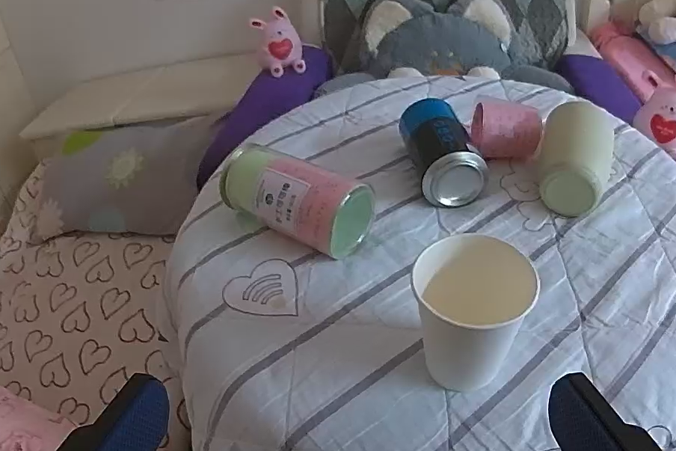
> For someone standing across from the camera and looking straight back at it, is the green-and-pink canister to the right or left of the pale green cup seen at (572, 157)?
right
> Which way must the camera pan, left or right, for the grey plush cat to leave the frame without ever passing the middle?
left
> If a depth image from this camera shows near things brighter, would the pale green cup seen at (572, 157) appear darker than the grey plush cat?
no
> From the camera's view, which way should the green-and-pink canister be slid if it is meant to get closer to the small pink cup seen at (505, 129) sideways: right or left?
right
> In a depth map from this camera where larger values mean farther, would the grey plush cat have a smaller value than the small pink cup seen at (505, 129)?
no
